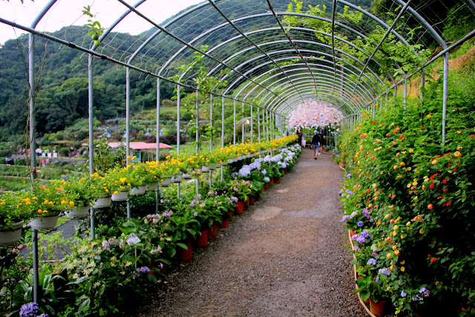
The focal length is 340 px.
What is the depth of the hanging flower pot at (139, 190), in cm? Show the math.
Edge pixels: (130, 191), (146, 189)
Real size ≈ 20.0 cm
Apparent size = √((146 - 130)² + (191 - 189)²) = 16 px
Distance from the camera = focal length · real size / apparent size = 340 · 20.0 / 16 = 425.0 cm
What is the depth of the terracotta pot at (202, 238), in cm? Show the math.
Edge pixels: (202, 231), (202, 247)
Real size ≈ 23.7 cm
Apparent size = 247 - 231 = 16 px
Distance from the camera = focal length · real size / apparent size = 340 · 23.7 / 16 = 503.6 cm
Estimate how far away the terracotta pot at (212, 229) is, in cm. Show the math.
Edge pixels: (214, 223), (213, 237)
Real size ≈ 22.1 cm
Apparent size = √((214 - 213)² + (237 - 223)²) = 14 px
Distance from the camera = focal length · real size / apparent size = 340 · 22.1 / 14 = 536.7 cm
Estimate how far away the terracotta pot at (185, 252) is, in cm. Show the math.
Edge pixels: (186, 244), (186, 261)
Real size ≈ 22.8 cm
Apparent size = 261 - 244 = 17 px
Distance from the camera = focal length · real size / apparent size = 340 · 22.8 / 17 = 456.0 cm
